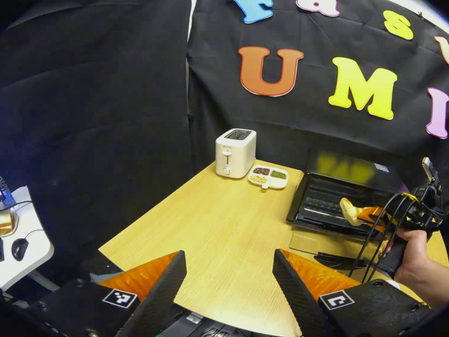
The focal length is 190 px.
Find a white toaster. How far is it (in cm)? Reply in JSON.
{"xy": [234, 152], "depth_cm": 70.4}
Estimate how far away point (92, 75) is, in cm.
45.1
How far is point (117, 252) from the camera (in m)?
0.367
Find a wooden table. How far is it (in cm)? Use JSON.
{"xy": [214, 235], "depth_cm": 48.2}
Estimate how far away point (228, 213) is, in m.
0.573
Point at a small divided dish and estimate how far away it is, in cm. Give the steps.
Position in the image: (267, 177)
Opposite edges: (249, 173), (287, 182)
Apparent size = sqrt((287 - 249)^2 + (182 - 173)^2) = 39 px
Actual size: about 16.4 cm
Distance from the camera = focal length * actual size / apparent size = 190 * 16.4 / 39 = 79.9 cm
